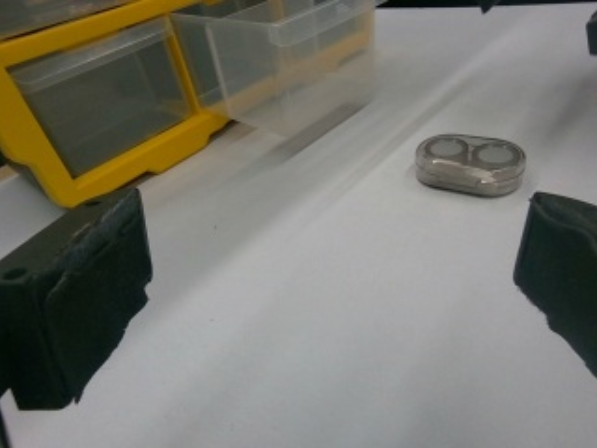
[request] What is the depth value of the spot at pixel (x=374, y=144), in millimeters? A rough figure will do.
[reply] Looking through the camera, the spot at pixel (x=374, y=144) is about 314mm away.
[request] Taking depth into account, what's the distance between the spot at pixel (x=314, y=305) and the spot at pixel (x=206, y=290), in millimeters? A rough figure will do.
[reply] The segment joining the spot at pixel (x=314, y=305) and the spot at pixel (x=206, y=290) has a length of 62mm.
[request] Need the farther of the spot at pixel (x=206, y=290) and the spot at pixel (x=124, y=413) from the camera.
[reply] Of the spot at pixel (x=206, y=290) and the spot at pixel (x=124, y=413), the one farther from the camera is the spot at pixel (x=206, y=290).
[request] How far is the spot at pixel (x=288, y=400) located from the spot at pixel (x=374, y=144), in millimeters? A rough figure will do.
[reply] Between the spot at pixel (x=288, y=400) and the spot at pixel (x=374, y=144), the distance is 211mm.
